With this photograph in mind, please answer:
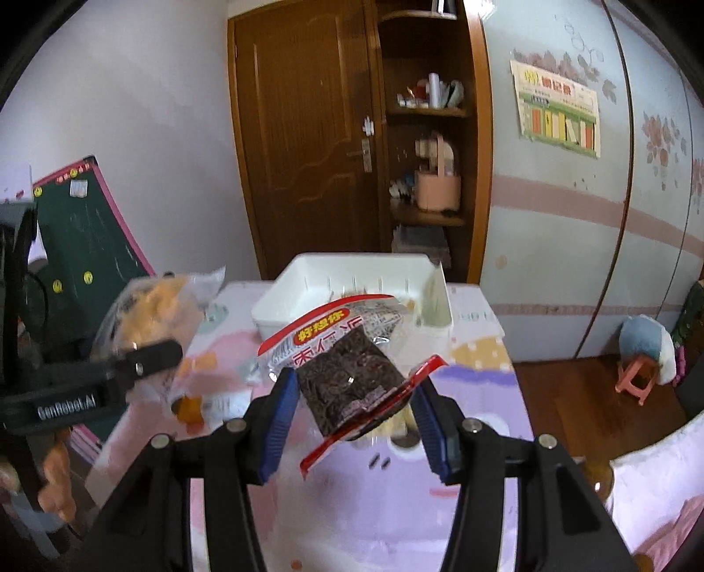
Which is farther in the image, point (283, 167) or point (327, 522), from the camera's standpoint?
point (283, 167)

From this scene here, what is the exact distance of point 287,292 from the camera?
1.791ft

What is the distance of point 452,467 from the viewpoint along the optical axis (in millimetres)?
61

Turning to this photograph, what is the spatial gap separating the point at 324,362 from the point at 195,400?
35.3cm

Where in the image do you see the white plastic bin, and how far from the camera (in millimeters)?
(308, 291), 631 millimeters

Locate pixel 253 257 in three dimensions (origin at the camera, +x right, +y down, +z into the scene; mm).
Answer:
(-685, -319, 1758)

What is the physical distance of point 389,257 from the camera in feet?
1.852

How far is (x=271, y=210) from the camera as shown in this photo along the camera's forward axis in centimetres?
161.3

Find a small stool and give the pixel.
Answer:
(638, 374)

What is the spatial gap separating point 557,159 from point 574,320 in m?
0.799

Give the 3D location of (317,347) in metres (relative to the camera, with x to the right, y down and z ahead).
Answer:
(-0.017, 0.021, 0.125)

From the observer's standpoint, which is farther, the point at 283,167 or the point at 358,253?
the point at 358,253

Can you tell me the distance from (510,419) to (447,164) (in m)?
0.949

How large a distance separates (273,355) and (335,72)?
161.8 centimetres

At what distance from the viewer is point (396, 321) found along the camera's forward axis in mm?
137

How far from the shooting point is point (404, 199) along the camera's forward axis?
1.217m

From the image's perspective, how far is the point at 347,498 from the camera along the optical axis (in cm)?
24.8

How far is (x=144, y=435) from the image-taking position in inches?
11.85

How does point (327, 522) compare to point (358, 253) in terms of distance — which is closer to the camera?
point (327, 522)
